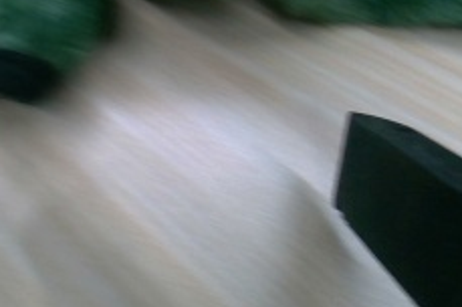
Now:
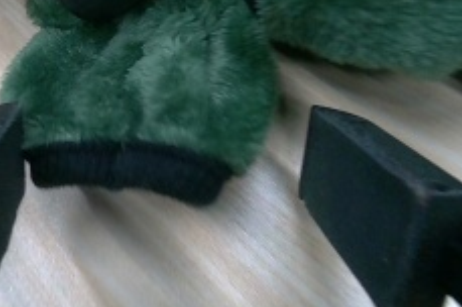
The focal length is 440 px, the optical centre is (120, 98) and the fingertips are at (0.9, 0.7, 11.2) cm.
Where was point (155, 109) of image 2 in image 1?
out of view
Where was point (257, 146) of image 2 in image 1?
[77, 51]
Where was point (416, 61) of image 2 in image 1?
out of view
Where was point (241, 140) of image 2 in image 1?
[60, 44]
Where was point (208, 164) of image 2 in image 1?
[32, 64]
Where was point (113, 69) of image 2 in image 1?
out of view
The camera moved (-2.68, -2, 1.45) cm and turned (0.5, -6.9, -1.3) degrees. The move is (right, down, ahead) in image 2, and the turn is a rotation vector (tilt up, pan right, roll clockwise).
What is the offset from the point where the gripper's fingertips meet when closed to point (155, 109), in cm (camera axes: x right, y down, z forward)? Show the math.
In image 1: out of view, so can't triangulate
Depth by eye ≈ 9.9 cm
Right of the camera = (x - centre x) · depth / focal length = (155 - 120) · 9.9 / 440 = 0.8 cm
Down from the camera = (y - centre y) · depth / focal length = (109 - 98) · 9.9 / 440 = 0.2 cm
Offset = (right, down, depth) - fingertips = (0.8, 0.2, 9.9) - (0.9, 0.7, 11.2) = (-0.1, -0.5, -1.3) cm
Is that point where the fingertips would close? yes
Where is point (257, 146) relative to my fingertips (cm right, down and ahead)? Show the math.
In image 1: (77, 51)
Lens distortion: small
Without the rotation = (77, 51) rotated by (-0.5, 6.9, 1.3) degrees = (131, 55)
Disparity in x = 131 - 257 = -126 px
Pixels from centre = 131 - 120 = 11 px
Depth = (focal length · move right - pixels from centre · move ahead) / disparity = (440 · (-2.68) - 11 · 1.45) / (-126) = (-1179.2 - 15.95) / (-126) = -1195.15 / (-126) = 9.5 cm
Right of the camera = (x - centre x) · depth / focal length = (257 - 120) · 9.5 / 440 = 3.0 cm
Down from the camera = (y - centre y) · depth / focal length = (146 - 98) · 9.5 / 440 = 1.0 cm
Offset = (right, down, depth) - fingertips = (3.0, 1.0, 9.5) - (0.9, 0.7, 11.2) = (2.1, 0.3, -1.7) cm
Is that point where the fingertips would close? maybe
